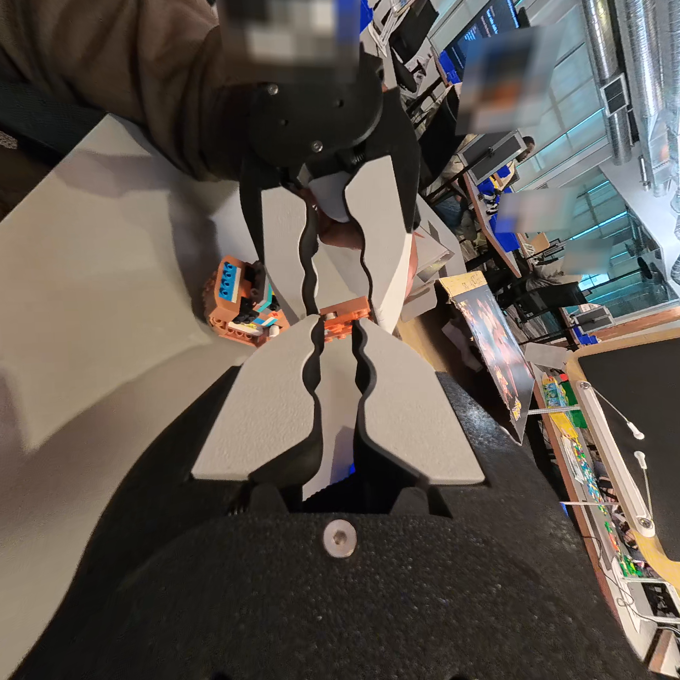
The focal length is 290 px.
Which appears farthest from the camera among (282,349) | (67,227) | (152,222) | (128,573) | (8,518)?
(152,222)

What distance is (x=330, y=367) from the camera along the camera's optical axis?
1.001ft

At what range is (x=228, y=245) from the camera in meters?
0.269

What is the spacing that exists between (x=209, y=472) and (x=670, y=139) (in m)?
7.339

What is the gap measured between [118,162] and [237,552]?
0.292 metres

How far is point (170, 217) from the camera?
23.7 centimetres

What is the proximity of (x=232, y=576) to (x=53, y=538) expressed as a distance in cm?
15.8

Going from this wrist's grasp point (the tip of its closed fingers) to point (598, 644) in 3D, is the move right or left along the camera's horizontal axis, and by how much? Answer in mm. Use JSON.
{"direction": "right", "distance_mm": 39}

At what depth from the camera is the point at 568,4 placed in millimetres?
4563

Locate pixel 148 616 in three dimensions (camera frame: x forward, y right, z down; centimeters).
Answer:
(4.1, -2.7, 4.0)

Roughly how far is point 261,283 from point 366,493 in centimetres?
19.0

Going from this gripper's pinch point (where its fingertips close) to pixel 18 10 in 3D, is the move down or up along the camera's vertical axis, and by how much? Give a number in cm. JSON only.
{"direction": "up", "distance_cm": 21.1}

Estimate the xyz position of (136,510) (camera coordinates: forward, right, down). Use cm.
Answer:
(5.6, -4.0, 3.4)

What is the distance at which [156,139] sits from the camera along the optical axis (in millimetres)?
239

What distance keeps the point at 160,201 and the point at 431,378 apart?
0.262 meters

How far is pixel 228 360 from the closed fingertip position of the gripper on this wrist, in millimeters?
123

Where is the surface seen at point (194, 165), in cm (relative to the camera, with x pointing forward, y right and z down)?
(24.9, -12.6, -15.2)

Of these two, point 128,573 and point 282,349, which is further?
point 282,349

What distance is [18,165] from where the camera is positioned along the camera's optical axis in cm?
27.6

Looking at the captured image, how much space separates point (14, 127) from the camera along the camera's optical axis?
10.57 inches

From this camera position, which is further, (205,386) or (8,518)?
(205,386)

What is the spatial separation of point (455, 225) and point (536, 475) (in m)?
2.874

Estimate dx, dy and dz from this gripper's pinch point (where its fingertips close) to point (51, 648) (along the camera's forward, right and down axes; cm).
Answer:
(-10.4, -4.1, 5.3)

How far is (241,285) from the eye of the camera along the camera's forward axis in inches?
8.44

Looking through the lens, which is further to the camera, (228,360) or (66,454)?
(228,360)

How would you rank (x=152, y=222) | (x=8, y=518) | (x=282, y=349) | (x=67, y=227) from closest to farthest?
(x=282, y=349) < (x=8, y=518) < (x=67, y=227) < (x=152, y=222)

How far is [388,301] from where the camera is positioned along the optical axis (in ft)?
0.474
